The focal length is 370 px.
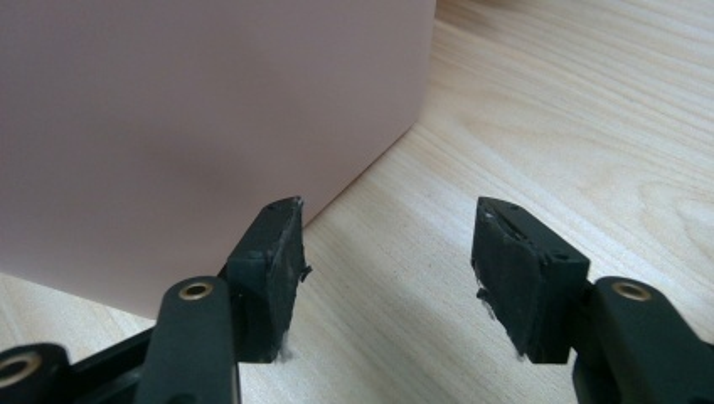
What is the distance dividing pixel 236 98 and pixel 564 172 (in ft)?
0.439

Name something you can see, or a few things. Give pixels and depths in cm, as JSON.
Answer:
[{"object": "pink side wall", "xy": [186, 127], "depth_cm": 7.8}]

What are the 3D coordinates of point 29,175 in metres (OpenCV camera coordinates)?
(-0.054, -0.004, 0.060)

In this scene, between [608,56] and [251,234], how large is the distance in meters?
0.199

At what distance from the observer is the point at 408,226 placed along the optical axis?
14.7 cm

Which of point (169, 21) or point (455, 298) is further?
point (455, 298)

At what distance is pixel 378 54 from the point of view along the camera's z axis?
118mm

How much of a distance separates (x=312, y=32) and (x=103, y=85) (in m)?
0.049

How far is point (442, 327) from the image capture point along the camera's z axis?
127 mm

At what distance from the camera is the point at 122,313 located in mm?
140

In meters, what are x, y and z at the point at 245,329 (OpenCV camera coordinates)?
(-0.021, 0.024, 0.069)

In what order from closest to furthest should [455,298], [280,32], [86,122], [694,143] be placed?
[86,122], [280,32], [455,298], [694,143]

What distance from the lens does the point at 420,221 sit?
0.147m

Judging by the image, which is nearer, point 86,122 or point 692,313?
point 86,122

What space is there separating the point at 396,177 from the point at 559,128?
7.7 centimetres

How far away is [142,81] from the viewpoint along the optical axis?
0.065 meters

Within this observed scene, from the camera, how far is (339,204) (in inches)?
6.08

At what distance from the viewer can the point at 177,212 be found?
9.1cm
